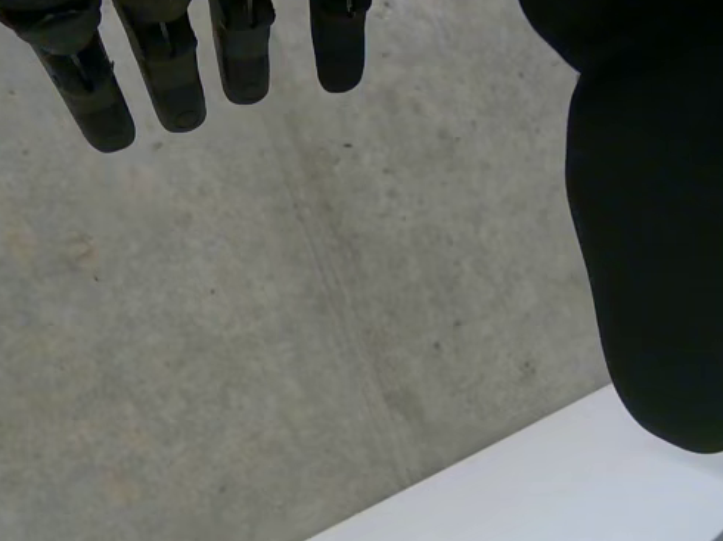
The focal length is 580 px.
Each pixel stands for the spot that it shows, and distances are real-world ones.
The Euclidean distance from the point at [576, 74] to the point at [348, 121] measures 342 mm.
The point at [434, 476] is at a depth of 727 mm.
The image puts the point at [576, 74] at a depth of 821 mm.
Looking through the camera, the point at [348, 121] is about 720 mm away.
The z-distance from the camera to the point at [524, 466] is 674 mm.
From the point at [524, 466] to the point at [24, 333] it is 579 mm.
